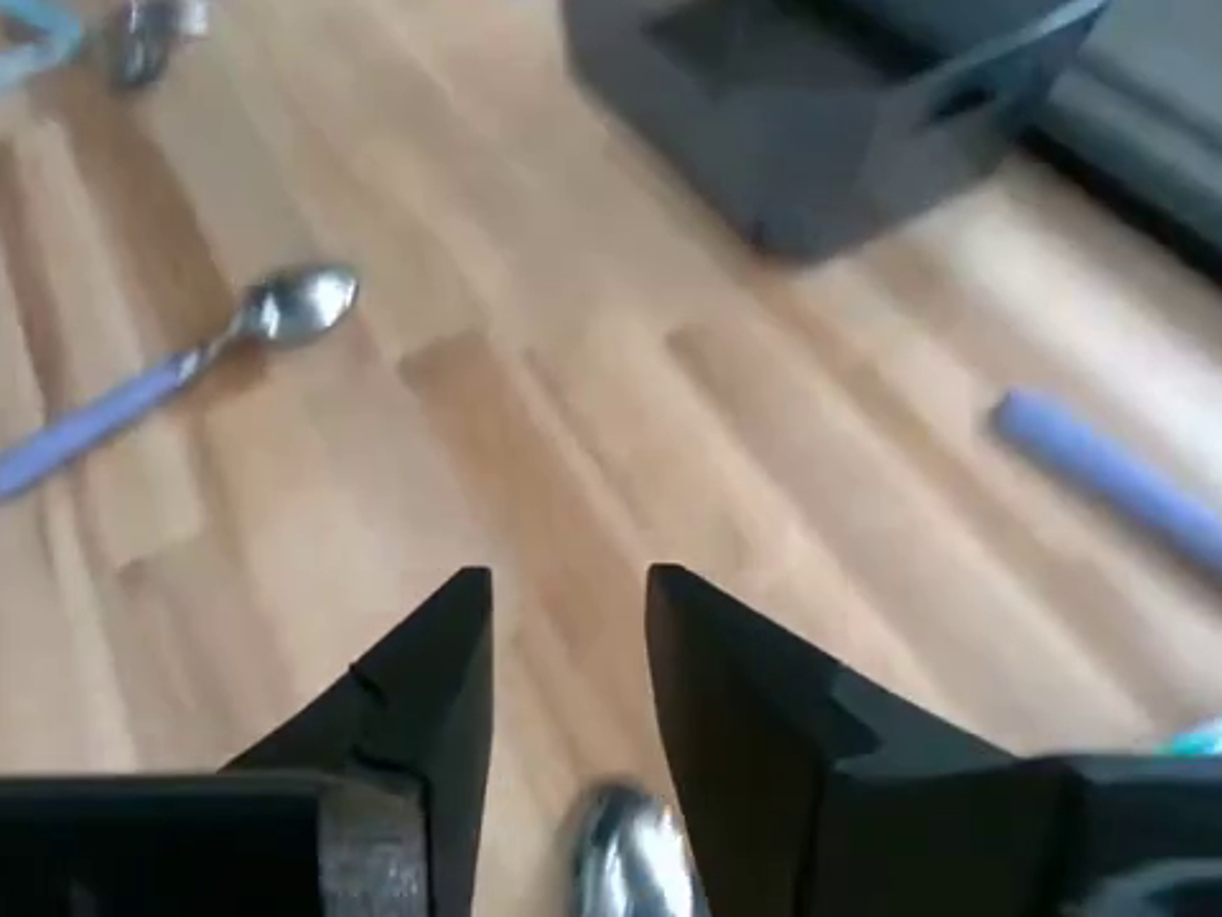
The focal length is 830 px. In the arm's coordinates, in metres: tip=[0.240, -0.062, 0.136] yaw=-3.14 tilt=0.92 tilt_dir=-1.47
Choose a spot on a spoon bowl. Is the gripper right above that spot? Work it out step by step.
Spoon bowl: pixel (630, 854)
Going straight down, the gripper lands at: (597, 805)
Error right in the picture: about 0.008 m
Error up in the picture: about -0.013 m
Picture right, in the arm's axes = (cos(yaw), sin(yaw)) = (cos(-3.14), sin(-3.14)) = (-1.000, -0.002)
Picture up, in the arm's axes = (-sin(yaw), cos(yaw)) = (0.002, -1.000)
Move = error right * picture right + error up * picture up = 0.008 * (-1.000, -0.002) + (-0.013) * (0.002, -1.000) = (-0.008, 0.013) m
Target = tip + move = (0.240, -0.062) + (-0.008, 0.013) = (0.232, -0.049) m
Length of the move = sqrt((-0.008)^2 + 0.013^2) = 0.015 m
Lined up (within 0.02 m)? 0.015 < 0.02, so yes
